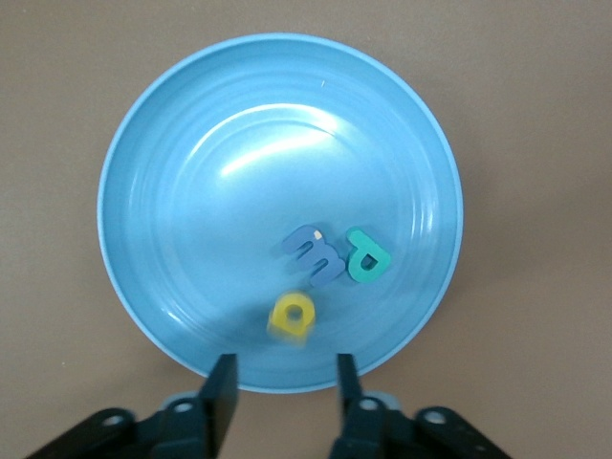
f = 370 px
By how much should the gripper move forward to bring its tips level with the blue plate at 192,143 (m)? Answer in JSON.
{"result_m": 0.05}
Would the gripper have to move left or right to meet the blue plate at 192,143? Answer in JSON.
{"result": "left"}
